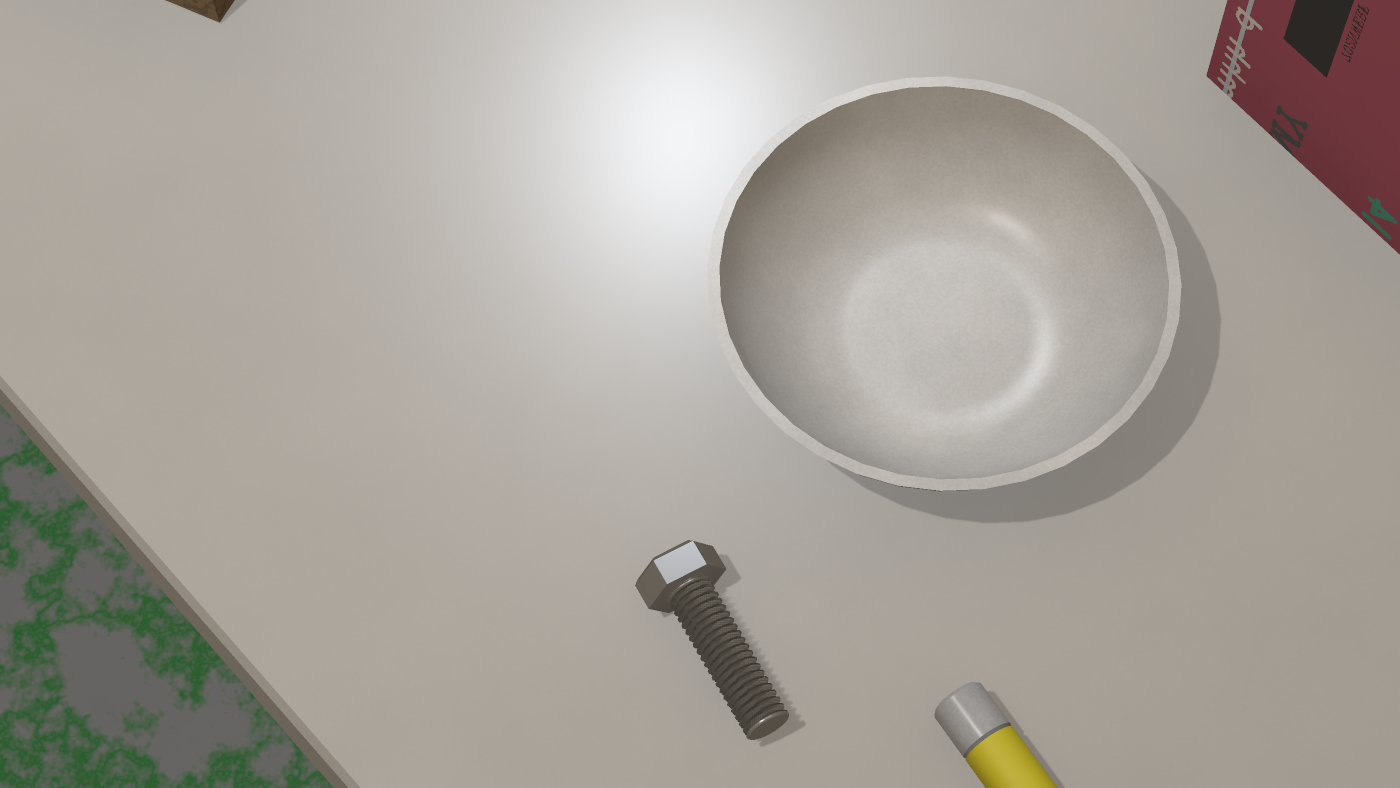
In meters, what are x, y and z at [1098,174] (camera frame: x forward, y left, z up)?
(0.680, -0.102, 0.056)

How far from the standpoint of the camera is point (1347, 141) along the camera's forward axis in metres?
0.68

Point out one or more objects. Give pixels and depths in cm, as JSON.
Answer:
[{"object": "bolt", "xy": [713, 632], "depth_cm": 63.6}]

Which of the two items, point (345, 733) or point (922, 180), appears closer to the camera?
point (345, 733)

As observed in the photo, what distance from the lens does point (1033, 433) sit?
66.4cm

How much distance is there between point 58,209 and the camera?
2.326 ft

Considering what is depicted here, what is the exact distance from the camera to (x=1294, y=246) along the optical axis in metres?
0.70

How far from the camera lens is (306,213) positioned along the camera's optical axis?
2.320 ft

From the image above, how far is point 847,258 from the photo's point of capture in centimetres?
69.4

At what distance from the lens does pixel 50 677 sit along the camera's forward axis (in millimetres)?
1452

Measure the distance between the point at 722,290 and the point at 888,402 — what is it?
0.05 meters

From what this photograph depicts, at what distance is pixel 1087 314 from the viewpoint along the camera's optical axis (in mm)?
681

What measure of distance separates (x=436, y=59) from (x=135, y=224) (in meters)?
0.09

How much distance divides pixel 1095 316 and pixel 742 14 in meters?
0.14

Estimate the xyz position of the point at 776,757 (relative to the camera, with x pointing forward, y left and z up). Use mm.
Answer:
(638, -18, -87)

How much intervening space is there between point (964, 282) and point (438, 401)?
0.14m
